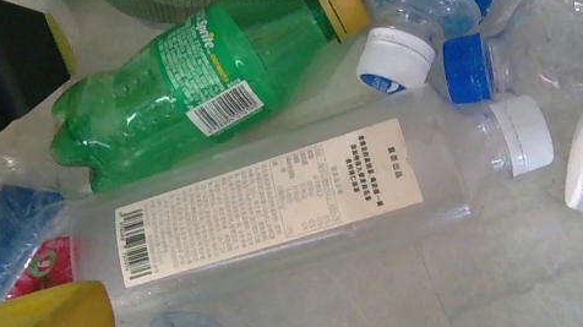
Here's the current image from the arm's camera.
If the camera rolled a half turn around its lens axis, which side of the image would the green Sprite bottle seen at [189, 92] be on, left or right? right
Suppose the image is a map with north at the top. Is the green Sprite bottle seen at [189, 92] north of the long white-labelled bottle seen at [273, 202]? yes
